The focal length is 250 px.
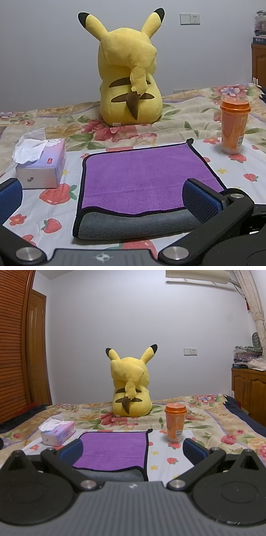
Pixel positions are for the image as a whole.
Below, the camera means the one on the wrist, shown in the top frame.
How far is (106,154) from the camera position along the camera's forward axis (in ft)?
2.183

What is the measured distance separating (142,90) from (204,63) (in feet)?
4.274

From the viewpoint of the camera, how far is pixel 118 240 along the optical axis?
0.371 meters

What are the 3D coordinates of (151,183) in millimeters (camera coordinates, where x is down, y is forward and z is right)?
(108, 525, 40)

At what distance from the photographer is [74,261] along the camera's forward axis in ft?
0.188

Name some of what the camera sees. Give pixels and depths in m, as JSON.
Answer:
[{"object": "orange cup", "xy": [234, 125], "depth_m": 0.601}, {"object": "purple towel", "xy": [144, 176], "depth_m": 0.552}, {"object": "yellow plush toy", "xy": [128, 92], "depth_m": 0.865}, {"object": "tissue box", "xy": [42, 166], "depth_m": 0.499}]

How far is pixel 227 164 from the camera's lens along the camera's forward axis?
58.3cm

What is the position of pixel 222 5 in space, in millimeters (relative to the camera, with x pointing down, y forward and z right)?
(-1041, 1781, 772)

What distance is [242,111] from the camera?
581mm

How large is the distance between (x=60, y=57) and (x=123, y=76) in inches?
42.07

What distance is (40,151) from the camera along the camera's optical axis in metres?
0.546

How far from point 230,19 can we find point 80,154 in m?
1.824

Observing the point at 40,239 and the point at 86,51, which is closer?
the point at 40,239

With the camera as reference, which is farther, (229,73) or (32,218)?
(229,73)

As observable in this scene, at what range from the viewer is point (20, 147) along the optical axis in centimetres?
53.4

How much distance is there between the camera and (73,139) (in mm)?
825

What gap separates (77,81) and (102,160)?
1338 millimetres

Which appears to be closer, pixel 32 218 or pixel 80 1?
pixel 32 218
